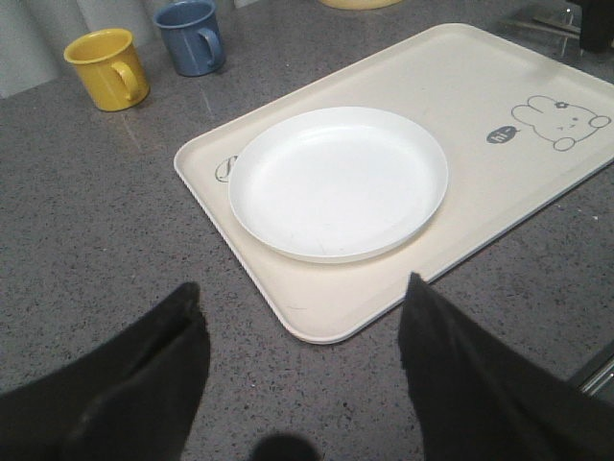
**I want the one farther from the camera, the surface at (347, 352) or the surface at (411, 187).**
the surface at (411, 187)

**Give an estimate of the distance between the surface at (411, 187) and the surface at (28, 226). Report lengths in centimeters. A rough figure will do. Spell it out.**
thirty-four centimetres

**Now find how far the surface at (79, 112) is from the surface at (410, 377). Report lengths in centimeters. A rough figure will do. Spell it out.**
fifty-six centimetres

**how far between the surface at (347, 352) and the surface at (48, 312)
Report lengths in centimeters. A rough figure will do. Spell it out.**
twenty-three centimetres

